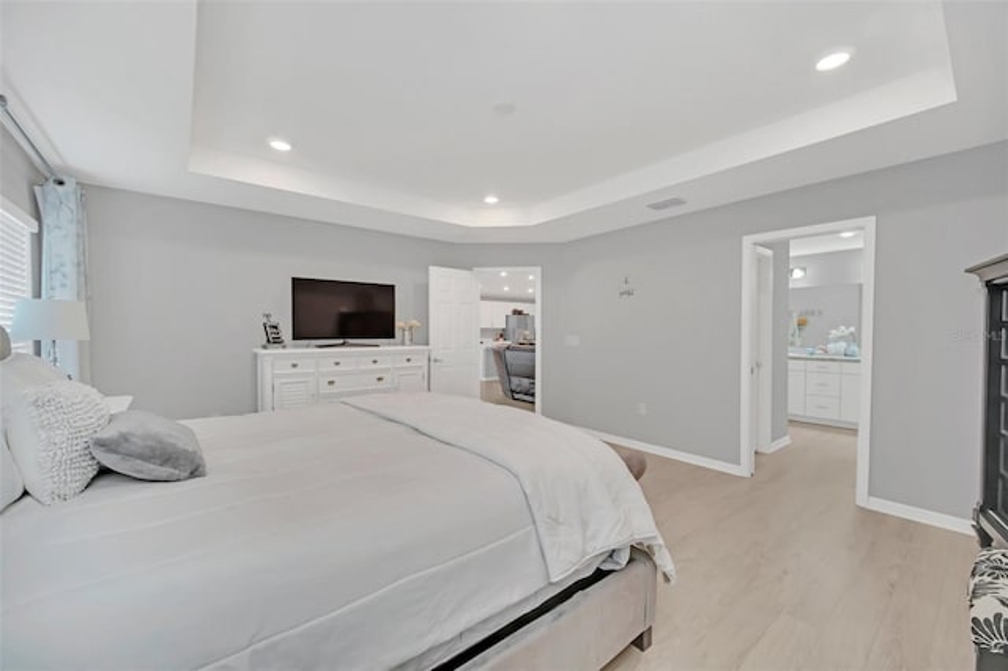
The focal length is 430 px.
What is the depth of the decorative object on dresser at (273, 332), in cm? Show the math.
Endpoints: (270, 312), (273, 347)
Actual size: about 33.2 cm
Size in the image = sqrt((273 - 270)^2 + (347 - 312)^2) = 35 px
Depth = focal length * actual size / size in the image = 430 * 33.2 / 35 = 407.9 cm
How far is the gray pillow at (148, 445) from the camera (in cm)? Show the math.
Endpoints: (91, 438), (206, 466)
Actual size: about 37.7 cm
Size in the image = sqrt((206 - 91)^2 + (466 - 438)^2) = 118 px
Depth = focal length * actual size / size in the image = 430 * 37.7 / 118 = 137.4 cm
